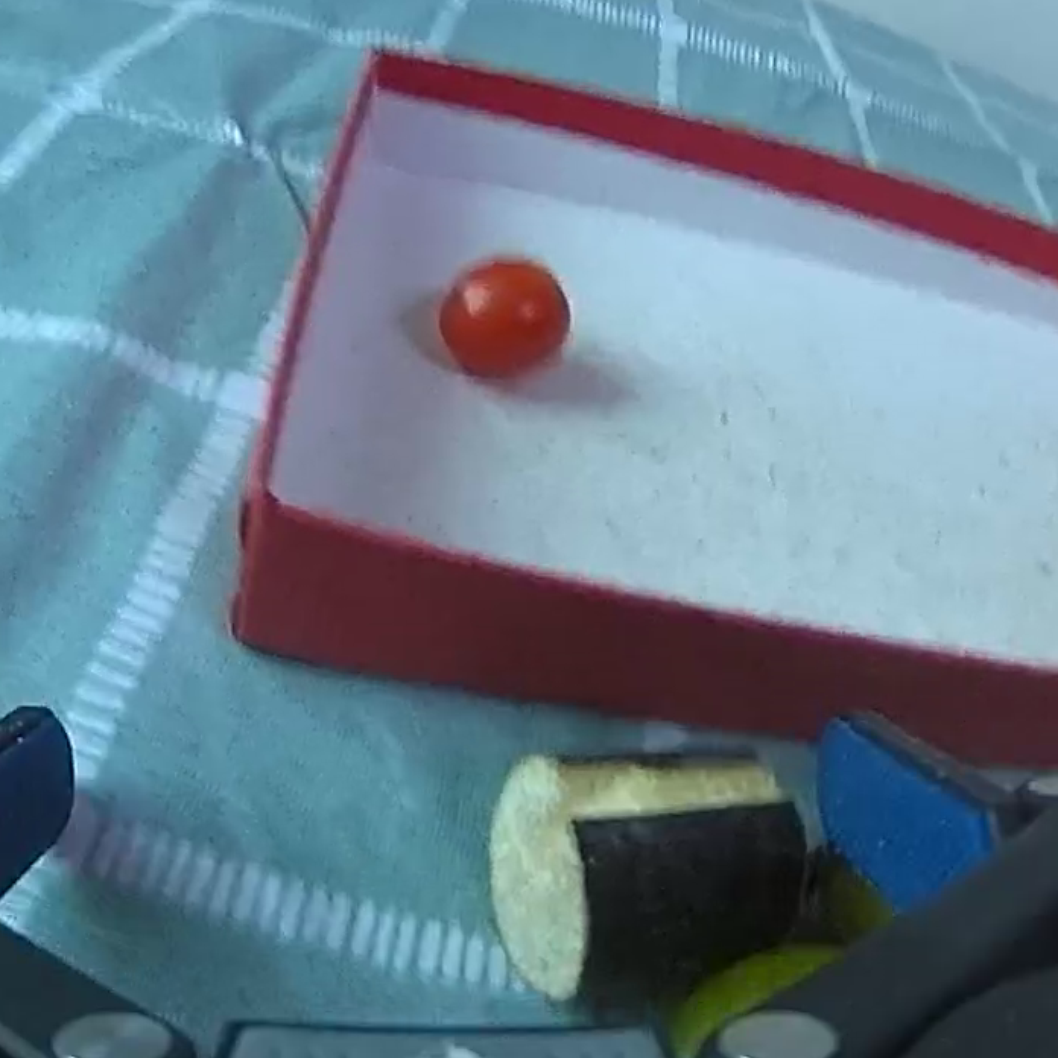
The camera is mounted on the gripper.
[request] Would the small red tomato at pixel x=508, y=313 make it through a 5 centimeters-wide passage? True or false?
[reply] True.
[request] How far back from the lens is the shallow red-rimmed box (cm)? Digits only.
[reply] 27.2
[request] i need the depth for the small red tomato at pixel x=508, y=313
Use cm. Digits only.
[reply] 24.4
